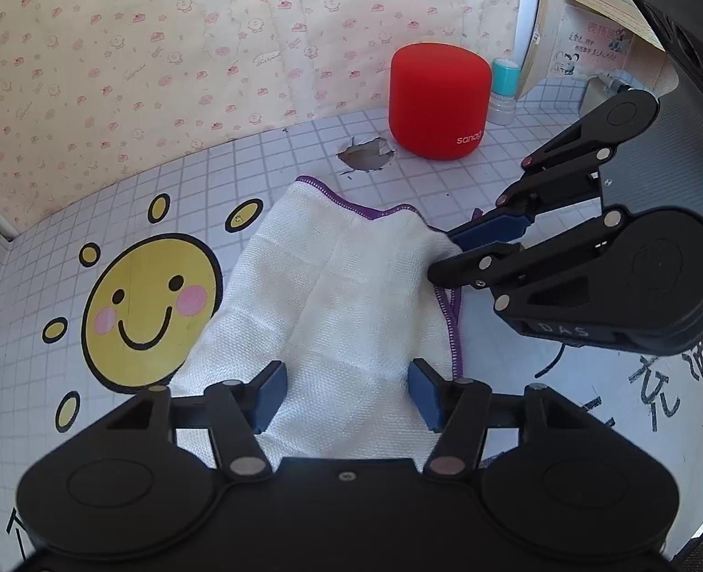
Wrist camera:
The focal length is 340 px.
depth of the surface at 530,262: 11.5 cm
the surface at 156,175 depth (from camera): 26.1 cm
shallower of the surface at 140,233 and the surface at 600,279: the surface at 600,279
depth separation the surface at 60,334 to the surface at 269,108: 8.1 cm
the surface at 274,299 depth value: 17.7 cm
